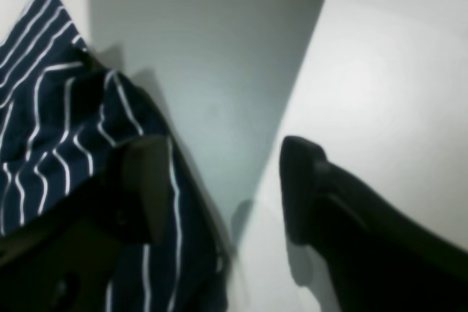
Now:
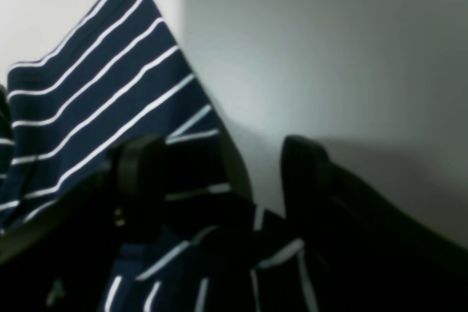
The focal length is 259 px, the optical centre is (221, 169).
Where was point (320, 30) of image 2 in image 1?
[172, 65]
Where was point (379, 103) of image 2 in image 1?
[204, 105]
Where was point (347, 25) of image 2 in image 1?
[185, 60]
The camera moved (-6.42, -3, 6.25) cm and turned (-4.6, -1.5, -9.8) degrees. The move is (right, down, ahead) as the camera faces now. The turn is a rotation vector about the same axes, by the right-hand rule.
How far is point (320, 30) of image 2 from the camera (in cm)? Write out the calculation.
In image 1: (172, 65)
Lens distortion: small
With the camera's turn undone = (172, 65) rotated by (4.6, 1.5, 9.8) degrees = (198, 34)
Disparity in x = 198 - 320 = -122 px
Pixels from centre = 198 - 221 = -23 px
Depth = (focal length × move right - pixels from centre × move ahead) / disparity = (259 × (-6.42) - (-23) × 6.25) / (-122) = (-1662.78 - (-143.75)) / (-122) = -1519.03 / (-122) = 12.5 cm
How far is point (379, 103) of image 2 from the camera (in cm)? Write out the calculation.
In image 1: (204, 105)
Lens distortion: small
With the camera's turn undone = (204, 105) rotated by (4.6, 1.5, 9.8) degrees = (224, 81)
Disparity in x = 224 - 379 = -155 px
Pixels from centre = 224 - 221 = 3 px
Depth = (focal length × move right - pixels from centre × move ahead) / disparity = (259 × (-6.42) - 3 × 6.25) / (-155) = (-1662.78 - 18.75) / (-155) = -1681.53 / (-155) = 10.8 cm
